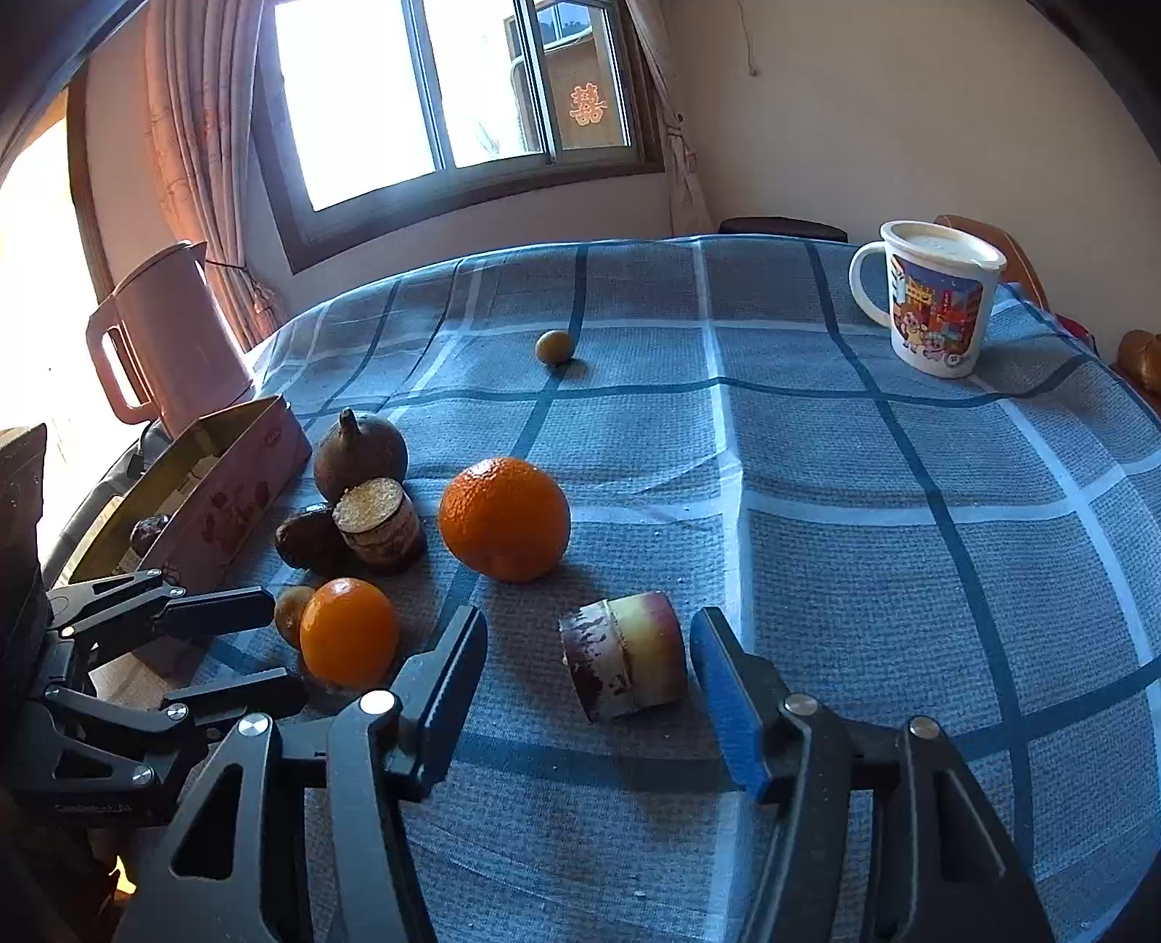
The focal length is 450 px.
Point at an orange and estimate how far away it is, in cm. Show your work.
Pixel: (506, 521)
Endpoints: (446, 489), (565, 548)
Apparent span = √((565 − 446)² + (548 − 489)²) = 133 px
Real span ≈ 4.6 cm
Depth = focal length × real span / apparent span = 450 × 4.6 / 133 = 15.6 cm
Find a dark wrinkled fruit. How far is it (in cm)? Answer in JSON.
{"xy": [308, 542], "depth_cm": 16.7}
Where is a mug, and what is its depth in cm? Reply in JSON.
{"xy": [925, 319], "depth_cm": 21.7}
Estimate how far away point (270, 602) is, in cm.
15.2
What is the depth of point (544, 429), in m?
0.245
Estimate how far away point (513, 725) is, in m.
0.123
